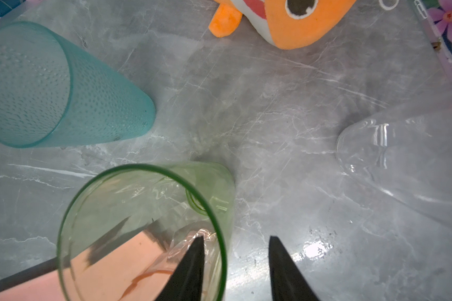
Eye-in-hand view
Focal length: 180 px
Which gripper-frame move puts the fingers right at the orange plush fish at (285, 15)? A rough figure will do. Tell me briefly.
Shift 4cm right, 11cm up and 12cm forward.
